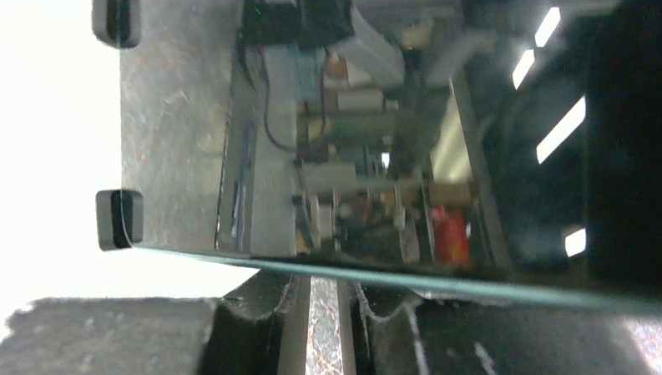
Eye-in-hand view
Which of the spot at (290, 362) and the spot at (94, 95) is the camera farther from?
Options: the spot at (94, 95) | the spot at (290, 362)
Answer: the spot at (94, 95)
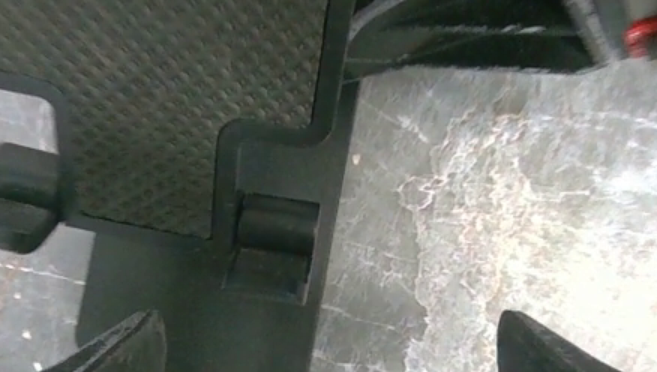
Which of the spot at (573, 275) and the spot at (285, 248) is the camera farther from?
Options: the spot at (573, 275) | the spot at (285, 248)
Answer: the spot at (573, 275)
